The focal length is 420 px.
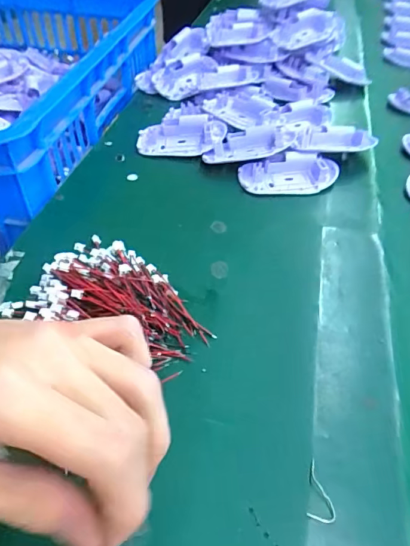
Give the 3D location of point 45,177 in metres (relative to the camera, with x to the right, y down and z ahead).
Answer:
(-0.149, -0.090, 0.388)

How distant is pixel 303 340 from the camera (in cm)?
28.5

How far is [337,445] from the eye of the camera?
233 millimetres

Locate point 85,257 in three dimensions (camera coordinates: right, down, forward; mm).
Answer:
(-90, -12, 315)

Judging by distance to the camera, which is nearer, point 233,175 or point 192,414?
point 192,414

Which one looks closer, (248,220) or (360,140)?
(248,220)

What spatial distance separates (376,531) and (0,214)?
37.8 cm

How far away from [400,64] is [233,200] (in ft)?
1.409

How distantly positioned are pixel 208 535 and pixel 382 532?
85 mm

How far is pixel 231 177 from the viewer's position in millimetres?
414

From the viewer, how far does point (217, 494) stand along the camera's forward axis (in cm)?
21.4

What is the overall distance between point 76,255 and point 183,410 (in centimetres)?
14.3

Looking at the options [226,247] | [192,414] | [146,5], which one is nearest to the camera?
[192,414]

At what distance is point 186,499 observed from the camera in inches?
8.37

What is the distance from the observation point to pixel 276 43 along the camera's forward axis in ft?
1.819

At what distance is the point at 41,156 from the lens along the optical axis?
374mm

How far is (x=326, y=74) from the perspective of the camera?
1.721 feet

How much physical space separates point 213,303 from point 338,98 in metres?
0.379

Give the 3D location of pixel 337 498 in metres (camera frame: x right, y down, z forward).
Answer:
(0.068, 0.116, 0.214)

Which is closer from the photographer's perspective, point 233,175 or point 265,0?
point 233,175

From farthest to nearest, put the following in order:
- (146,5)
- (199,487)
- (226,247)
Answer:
1. (146,5)
2. (226,247)
3. (199,487)

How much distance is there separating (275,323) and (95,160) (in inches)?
10.73

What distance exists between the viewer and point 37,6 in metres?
0.629
